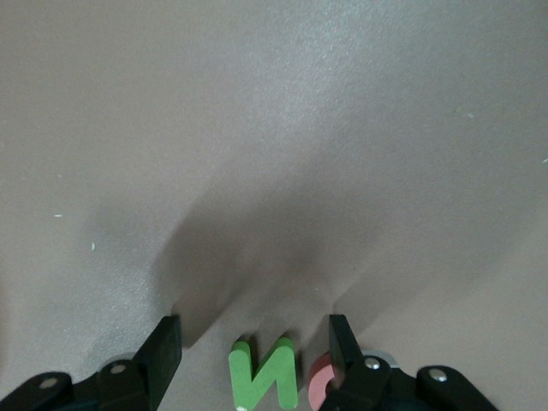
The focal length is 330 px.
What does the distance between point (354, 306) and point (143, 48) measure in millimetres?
147

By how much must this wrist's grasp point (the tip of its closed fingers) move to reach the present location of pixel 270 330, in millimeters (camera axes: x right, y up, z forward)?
(8, 2, -9)

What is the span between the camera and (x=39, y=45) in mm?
138

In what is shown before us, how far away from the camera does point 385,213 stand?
14.8 cm

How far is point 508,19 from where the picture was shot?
0.453 feet

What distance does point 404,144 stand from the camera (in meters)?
0.144

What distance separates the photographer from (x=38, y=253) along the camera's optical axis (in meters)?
0.150

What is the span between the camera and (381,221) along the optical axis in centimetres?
14.9

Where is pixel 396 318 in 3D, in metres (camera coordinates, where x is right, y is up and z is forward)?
(0.057, -0.052, 0.155)

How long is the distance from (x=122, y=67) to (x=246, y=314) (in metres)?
0.122

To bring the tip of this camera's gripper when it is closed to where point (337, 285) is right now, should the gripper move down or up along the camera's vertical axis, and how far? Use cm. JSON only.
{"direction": "up", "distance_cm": 2.4}

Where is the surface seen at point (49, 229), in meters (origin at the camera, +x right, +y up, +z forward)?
(-0.103, -0.010, 0.149)

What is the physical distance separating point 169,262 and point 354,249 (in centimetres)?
8.4

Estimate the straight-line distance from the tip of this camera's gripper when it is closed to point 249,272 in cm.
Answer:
3.2

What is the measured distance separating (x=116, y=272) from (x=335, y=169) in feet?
0.361

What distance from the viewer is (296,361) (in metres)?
0.156

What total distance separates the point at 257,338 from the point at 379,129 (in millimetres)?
110

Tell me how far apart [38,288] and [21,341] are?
28 millimetres

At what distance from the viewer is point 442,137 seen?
0.144 meters

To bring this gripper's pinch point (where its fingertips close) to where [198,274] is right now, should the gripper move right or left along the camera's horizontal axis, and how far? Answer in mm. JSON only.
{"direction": "left", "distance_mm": 25}

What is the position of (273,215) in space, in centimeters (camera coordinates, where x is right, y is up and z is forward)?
(-0.1, -0.4, 14.8)

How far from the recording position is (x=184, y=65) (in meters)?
0.140
